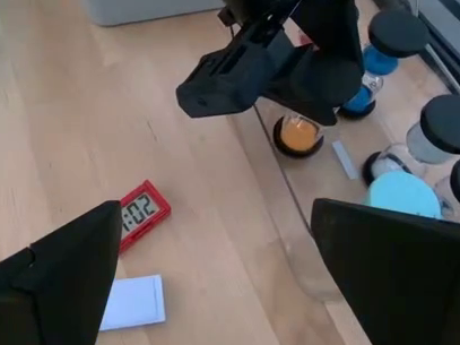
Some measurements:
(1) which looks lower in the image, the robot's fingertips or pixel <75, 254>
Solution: Pixel <75, 254> is lower in the image.
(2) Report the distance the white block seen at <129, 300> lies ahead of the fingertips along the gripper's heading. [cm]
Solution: Estimated 12.7 centimeters.
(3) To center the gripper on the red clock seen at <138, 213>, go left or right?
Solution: The answer is left.
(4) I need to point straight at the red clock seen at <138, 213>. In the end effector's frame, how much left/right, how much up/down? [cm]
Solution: In the end effector's frame, pointing the fingers straight at the red clock seen at <138, 213> calls for a shift of 5.3 centimeters to the left and 10.2 centimeters down.
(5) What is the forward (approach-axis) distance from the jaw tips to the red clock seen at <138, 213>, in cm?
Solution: Close to 18.1 centimeters.
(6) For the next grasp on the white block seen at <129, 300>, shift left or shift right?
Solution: Left.
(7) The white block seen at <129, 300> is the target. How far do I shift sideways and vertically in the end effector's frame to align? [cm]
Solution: The gripper should go 5.5 centimeters to the left and 14.7 centimeters down.
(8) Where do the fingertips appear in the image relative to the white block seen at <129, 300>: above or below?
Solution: The fingertips appear above the white block seen at <129, 300> in the image.
